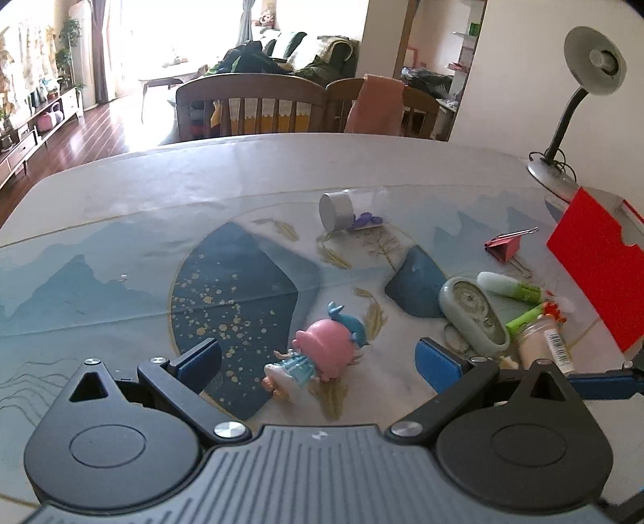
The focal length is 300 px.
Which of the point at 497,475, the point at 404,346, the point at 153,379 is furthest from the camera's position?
the point at 404,346

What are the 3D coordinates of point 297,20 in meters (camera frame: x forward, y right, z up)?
(2.411, -0.237, 2.644)

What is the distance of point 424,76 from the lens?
8.929 feet

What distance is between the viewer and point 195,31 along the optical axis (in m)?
2.880

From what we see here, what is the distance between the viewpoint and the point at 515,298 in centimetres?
25.8

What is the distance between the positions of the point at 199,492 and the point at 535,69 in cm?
118.0

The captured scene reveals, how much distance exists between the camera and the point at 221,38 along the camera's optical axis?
3.094m

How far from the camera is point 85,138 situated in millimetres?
2173

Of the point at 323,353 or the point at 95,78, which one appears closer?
the point at 323,353

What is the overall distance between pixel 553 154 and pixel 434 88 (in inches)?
113.05

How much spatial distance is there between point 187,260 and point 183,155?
22.0cm

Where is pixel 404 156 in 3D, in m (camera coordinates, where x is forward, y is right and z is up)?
(0.462, 0.140, 0.186)

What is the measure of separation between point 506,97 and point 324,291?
1065 mm

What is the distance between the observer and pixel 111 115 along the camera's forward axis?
2.610 meters

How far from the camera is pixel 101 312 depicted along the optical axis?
19.6 cm

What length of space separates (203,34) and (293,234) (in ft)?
14.491

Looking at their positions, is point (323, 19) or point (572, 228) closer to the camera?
point (572, 228)

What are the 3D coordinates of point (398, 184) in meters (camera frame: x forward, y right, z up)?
(0.388, 0.106, 0.114)

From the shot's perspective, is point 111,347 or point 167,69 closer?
point 111,347

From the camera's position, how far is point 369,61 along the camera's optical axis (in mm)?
1637

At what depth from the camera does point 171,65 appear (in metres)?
2.675

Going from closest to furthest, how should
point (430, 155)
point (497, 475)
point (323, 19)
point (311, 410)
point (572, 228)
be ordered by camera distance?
1. point (497, 475)
2. point (311, 410)
3. point (572, 228)
4. point (430, 155)
5. point (323, 19)

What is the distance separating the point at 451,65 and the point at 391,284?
306.0 cm
